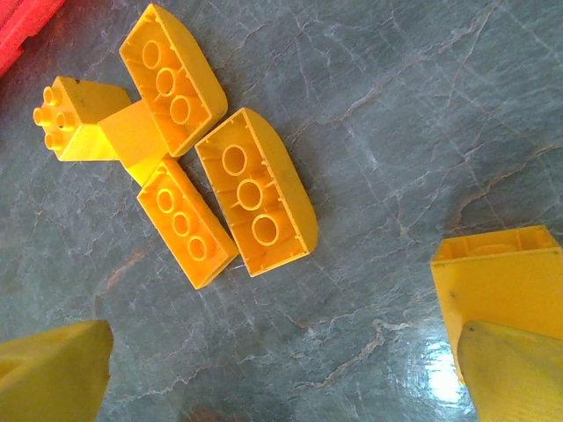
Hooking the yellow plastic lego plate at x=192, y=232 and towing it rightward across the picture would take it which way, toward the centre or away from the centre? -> toward the centre
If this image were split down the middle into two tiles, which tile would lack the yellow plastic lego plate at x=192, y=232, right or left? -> right
